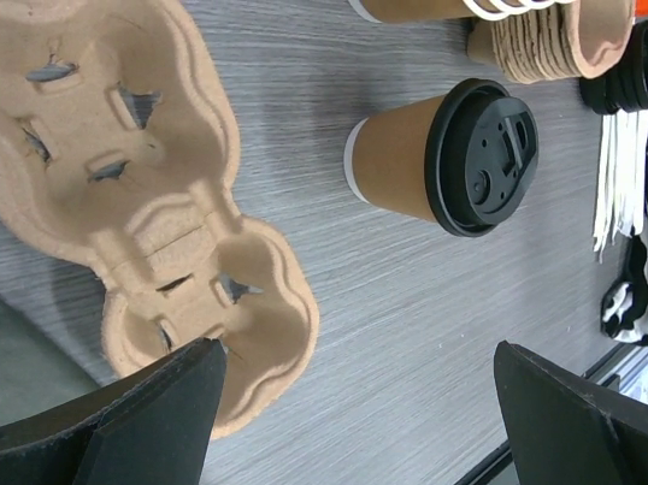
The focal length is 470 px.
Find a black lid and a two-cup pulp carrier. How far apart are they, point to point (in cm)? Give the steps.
Black lid: at (478, 155), depth ≈ 25.4 cm
Two-cup pulp carrier: at (137, 182), depth ≈ 21.6 cm
Gap in the image plane ≈ 16.7 cm
Depth gap = 25.4 − 21.6 = 3.8 cm
Distance = √(gap in the image plane² + depth gap²) = √(16.7² + 3.8²) = 17.1 cm
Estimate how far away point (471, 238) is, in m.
0.443
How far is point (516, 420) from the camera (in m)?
0.128
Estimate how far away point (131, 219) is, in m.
0.201
